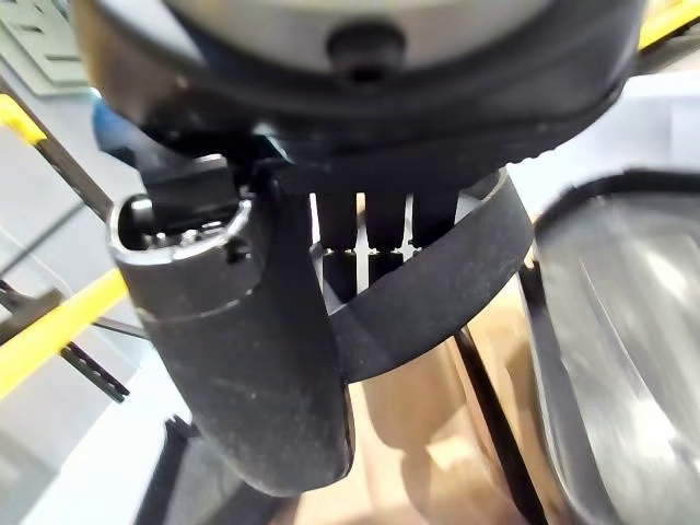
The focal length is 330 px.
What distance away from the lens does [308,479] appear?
0.307 ft

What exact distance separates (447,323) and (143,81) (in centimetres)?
9.0

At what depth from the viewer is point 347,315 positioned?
9.3 cm

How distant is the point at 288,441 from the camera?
84 mm

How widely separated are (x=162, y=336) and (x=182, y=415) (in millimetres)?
366

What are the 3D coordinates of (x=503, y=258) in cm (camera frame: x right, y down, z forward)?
(4.8, -0.4, 10.2)

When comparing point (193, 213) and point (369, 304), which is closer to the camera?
point (193, 213)

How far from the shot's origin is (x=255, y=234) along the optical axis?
0.061 m

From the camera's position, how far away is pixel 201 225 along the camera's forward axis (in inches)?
2.47

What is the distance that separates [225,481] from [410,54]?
0.321m

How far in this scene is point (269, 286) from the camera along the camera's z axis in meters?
0.067

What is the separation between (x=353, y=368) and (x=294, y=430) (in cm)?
2.4

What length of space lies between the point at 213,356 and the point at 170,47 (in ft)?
0.175

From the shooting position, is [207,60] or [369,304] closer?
[207,60]

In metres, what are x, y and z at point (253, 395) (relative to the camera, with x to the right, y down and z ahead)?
(-0.022, 0.028, 0.075)

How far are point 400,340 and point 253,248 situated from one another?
0.055 meters

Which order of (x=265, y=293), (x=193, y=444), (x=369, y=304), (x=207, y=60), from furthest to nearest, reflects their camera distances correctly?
1. (x=193, y=444)
2. (x=369, y=304)
3. (x=265, y=293)
4. (x=207, y=60)

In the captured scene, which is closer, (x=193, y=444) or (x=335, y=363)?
(x=335, y=363)

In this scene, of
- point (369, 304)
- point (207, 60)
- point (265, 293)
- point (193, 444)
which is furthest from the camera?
point (193, 444)

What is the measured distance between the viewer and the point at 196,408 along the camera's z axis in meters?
0.076

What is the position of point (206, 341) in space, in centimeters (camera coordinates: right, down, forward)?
(-2.9, 1.4, 6.7)

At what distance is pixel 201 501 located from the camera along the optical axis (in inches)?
10.59

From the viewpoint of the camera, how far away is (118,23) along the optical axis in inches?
1.70
